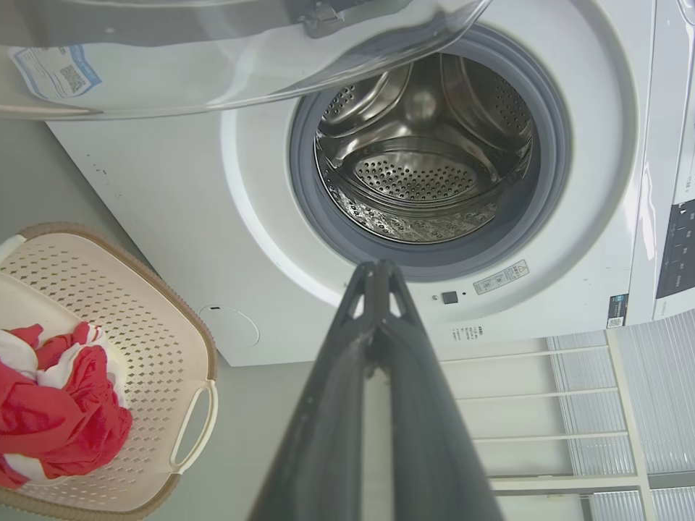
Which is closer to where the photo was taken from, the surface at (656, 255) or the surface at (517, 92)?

Pretty sure it's the surface at (517, 92).

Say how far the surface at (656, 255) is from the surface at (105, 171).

It comes to 759 millimetres.

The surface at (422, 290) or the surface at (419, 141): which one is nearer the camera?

The nearer one is the surface at (422, 290).

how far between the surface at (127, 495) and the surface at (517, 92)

Roughly 621 millimetres in a straight line.

